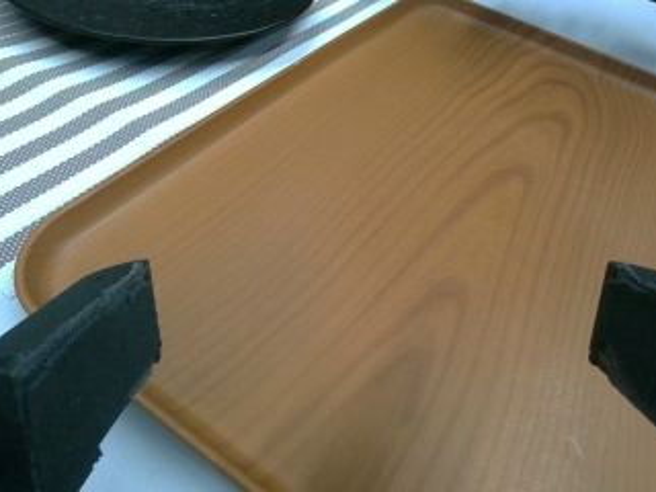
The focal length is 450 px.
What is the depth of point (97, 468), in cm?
13.1
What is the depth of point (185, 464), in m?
0.136
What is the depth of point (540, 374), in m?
0.170
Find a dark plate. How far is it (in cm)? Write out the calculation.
Pixel: (136, 21)
Edge pixels: (44, 21), (285, 21)
Size in pixels = 285 - 44 = 241 px
Actual size ≈ 13.6 cm
Depth = focal length * actual size / size in pixels = 450 * 13.6 / 241 = 25.4 cm
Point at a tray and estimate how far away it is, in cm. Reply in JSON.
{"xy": [380, 222], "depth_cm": 20.8}
